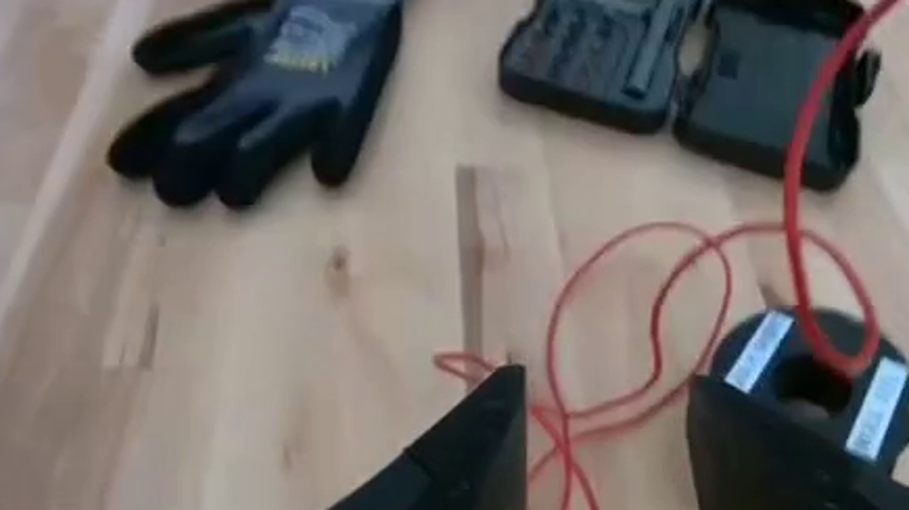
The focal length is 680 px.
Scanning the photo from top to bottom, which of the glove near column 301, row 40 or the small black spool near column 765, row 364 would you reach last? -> The small black spool
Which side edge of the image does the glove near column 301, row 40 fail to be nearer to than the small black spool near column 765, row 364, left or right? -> Right
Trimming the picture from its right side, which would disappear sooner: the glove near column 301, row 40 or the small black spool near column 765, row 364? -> The small black spool
